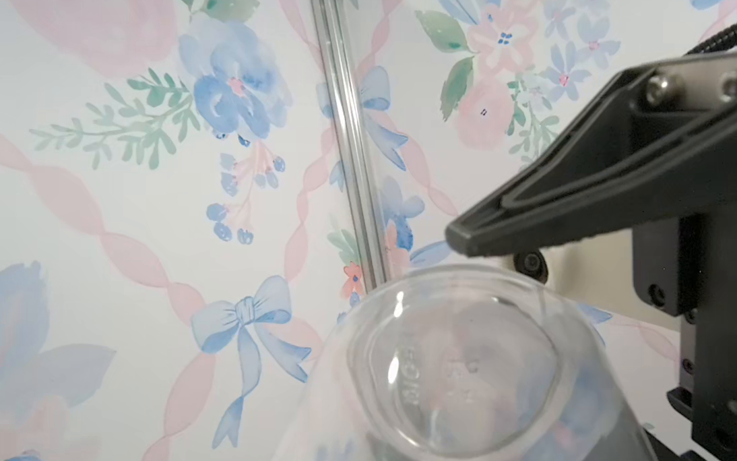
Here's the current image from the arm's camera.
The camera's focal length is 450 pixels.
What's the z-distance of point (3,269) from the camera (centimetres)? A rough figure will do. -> The camera is 43 centimetres from point (3,269).
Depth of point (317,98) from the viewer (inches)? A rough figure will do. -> The depth is 29 inches.
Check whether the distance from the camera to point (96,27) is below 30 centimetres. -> Nope.
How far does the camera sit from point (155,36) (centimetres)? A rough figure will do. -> Depth: 56 centimetres.
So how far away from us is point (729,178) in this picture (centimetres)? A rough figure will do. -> 7 centimetres from the camera.
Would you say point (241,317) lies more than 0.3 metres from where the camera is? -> Yep.
